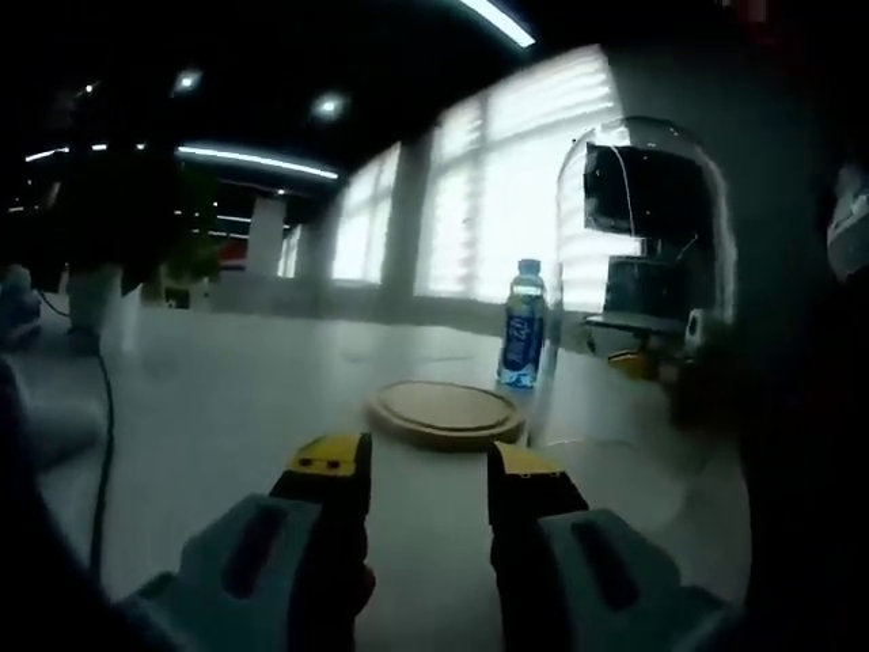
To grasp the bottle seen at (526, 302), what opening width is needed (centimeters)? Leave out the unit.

6.6

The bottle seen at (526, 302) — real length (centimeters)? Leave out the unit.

21.3

